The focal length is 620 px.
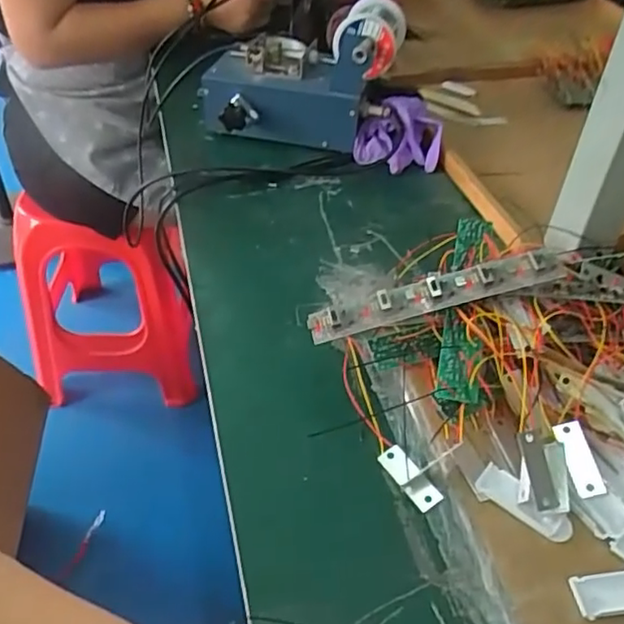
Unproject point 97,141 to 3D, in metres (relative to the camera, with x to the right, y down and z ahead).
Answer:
(-0.343, -0.271, 0.991)

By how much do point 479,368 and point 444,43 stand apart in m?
0.652

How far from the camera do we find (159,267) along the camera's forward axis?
1.137 m

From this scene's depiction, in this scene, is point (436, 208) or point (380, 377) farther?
point (436, 208)

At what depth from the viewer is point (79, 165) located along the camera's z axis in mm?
1000

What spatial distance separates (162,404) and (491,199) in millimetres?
998

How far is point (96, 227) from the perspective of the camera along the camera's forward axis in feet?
3.519

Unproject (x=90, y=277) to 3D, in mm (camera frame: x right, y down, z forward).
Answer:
(-574, -90, 1612)

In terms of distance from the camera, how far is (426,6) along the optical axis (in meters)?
0.998

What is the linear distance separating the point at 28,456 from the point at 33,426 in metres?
0.053

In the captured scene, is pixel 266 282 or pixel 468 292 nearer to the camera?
pixel 468 292

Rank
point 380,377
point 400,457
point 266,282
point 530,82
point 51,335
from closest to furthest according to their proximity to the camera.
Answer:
point 400,457, point 380,377, point 266,282, point 530,82, point 51,335

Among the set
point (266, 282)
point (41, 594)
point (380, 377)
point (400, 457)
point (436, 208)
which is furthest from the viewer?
point (436, 208)

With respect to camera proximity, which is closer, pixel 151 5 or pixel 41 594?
pixel 41 594

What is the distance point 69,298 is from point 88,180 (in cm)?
69.1

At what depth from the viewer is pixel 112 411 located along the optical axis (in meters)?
1.418

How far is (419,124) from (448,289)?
0.941 ft

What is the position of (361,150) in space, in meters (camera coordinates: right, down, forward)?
(0.052, -0.169, 0.653)

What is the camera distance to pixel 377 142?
64.7 centimetres

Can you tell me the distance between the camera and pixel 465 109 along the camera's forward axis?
730 mm

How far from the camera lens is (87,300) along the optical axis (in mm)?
1618

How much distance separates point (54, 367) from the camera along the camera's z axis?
1316 mm

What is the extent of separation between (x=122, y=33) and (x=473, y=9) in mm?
530
